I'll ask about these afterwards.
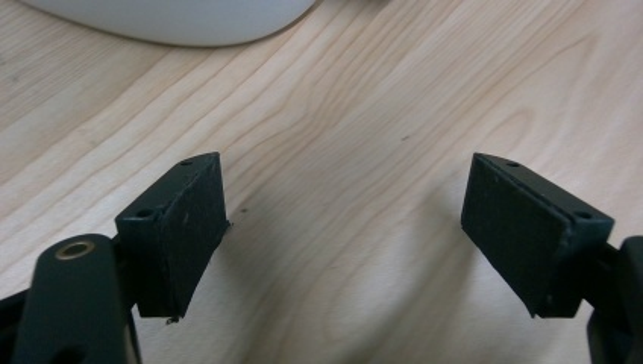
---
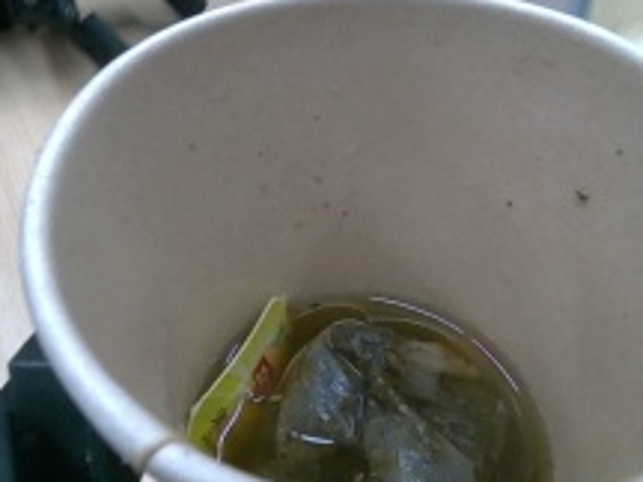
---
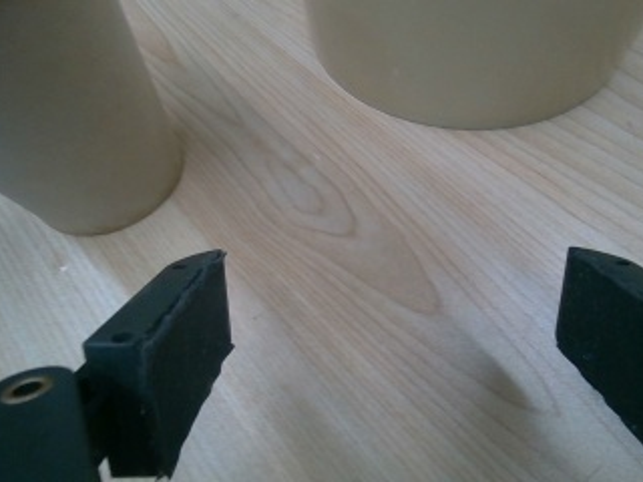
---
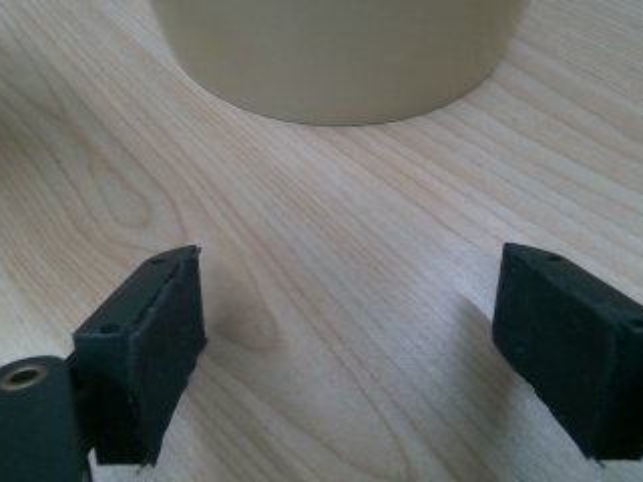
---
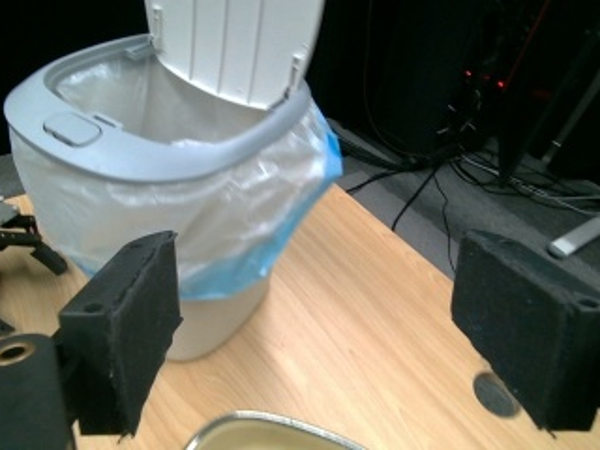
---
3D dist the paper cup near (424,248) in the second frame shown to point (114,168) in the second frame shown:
8 cm.
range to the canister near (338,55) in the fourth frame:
12 cm.
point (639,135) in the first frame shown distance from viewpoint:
11 cm.
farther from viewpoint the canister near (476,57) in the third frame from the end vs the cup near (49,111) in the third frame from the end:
The canister.
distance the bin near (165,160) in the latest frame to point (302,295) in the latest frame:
29 cm.
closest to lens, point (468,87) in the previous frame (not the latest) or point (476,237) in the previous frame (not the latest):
Point (476,237) in the previous frame (not the latest).
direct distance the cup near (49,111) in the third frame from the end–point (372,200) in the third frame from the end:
9 cm.
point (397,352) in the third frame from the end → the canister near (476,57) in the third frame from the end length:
9 cm.
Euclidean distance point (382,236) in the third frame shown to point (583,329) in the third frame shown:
7 cm.
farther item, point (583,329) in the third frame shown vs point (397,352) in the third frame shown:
Point (397,352) in the third frame shown.
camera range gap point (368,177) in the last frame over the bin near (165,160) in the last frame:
155 cm.
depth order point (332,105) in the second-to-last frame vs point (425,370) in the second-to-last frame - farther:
Point (332,105) in the second-to-last frame.
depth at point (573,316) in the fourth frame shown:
7 cm.
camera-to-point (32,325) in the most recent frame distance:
41 cm.
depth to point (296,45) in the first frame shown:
13 cm.
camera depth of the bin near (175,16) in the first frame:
12 cm.
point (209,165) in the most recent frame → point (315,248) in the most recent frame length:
32 cm.
